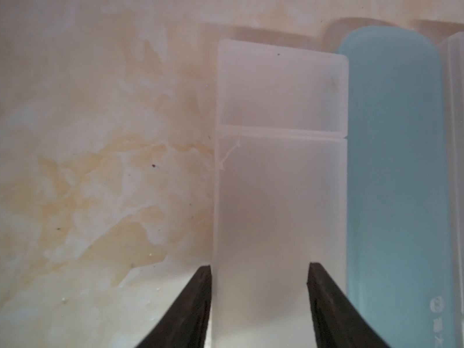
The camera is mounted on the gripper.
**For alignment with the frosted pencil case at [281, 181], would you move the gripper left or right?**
right

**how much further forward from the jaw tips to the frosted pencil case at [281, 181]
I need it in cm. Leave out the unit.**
3.8

